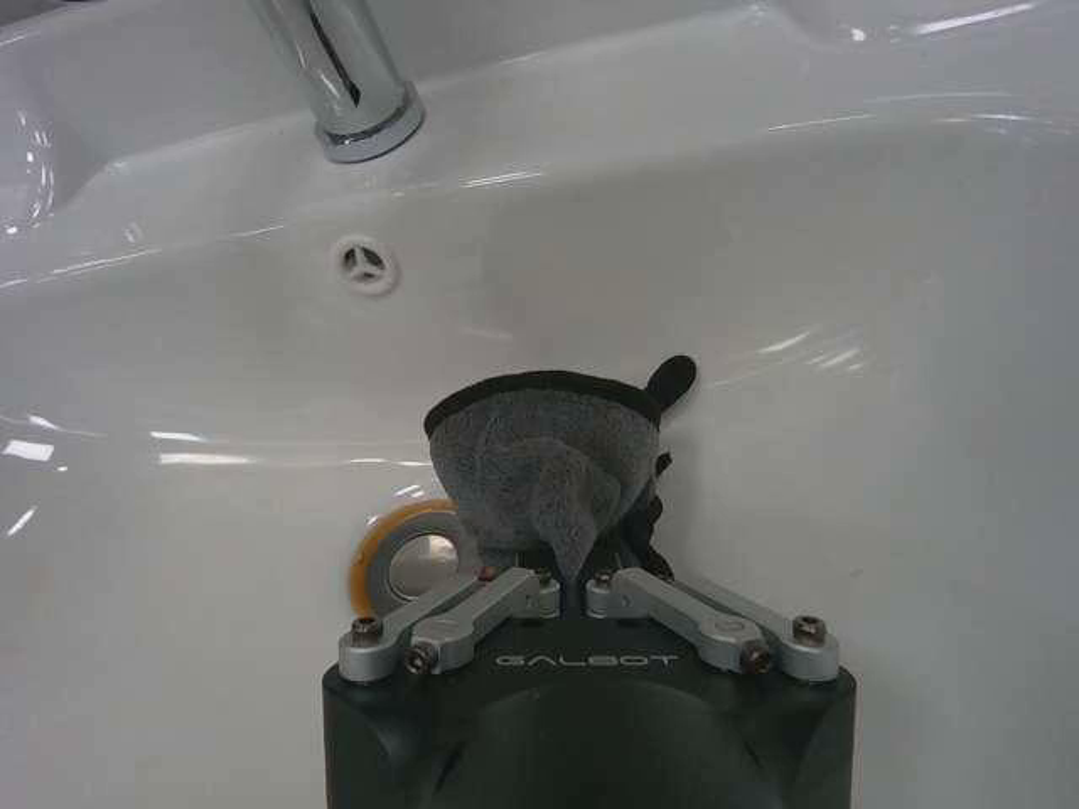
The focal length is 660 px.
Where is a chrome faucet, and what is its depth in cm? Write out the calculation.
Position in the image: (368, 110)
Endpoints: (304, 83), (384, 43)
Size in the image = sqrt((384 - 304)^2 + (83 - 43)^2) = 89 px
Physical size ≈ 3.7 cm
Depth = focal length * physical size / size in the image = 660 * 3.7 / 89 = 27.4 cm
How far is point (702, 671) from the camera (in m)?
0.119
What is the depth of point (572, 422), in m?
0.181
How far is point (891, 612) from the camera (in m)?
0.221
